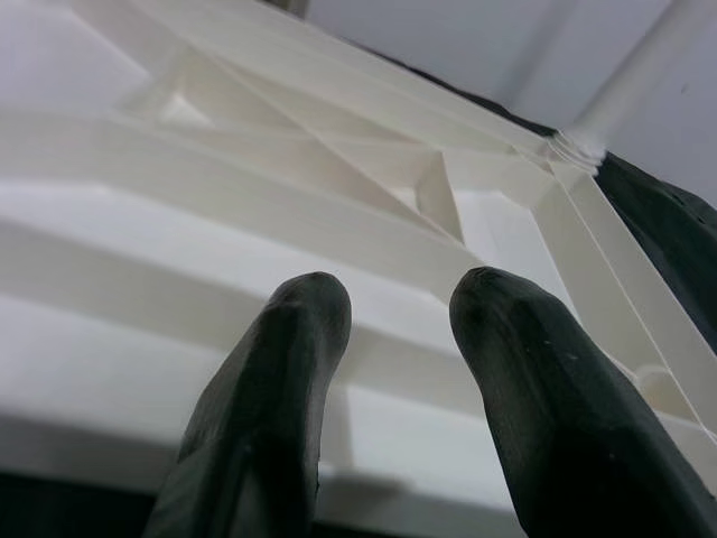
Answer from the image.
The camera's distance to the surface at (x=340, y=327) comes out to 4.2 inches.
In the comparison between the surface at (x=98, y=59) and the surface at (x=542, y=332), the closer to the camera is the surface at (x=542, y=332).
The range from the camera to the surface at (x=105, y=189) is 5.7 inches.
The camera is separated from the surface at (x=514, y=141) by 12.0 inches.
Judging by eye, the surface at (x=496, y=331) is 3.0 inches from the camera.
